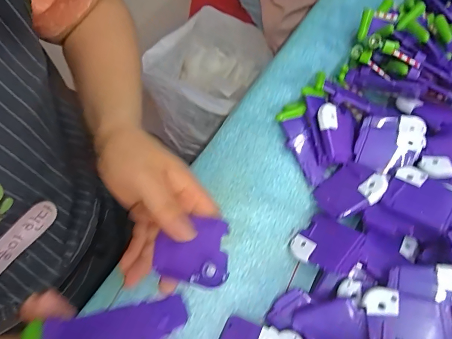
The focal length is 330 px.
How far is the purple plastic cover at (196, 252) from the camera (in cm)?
25.6
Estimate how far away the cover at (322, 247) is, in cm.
31.8
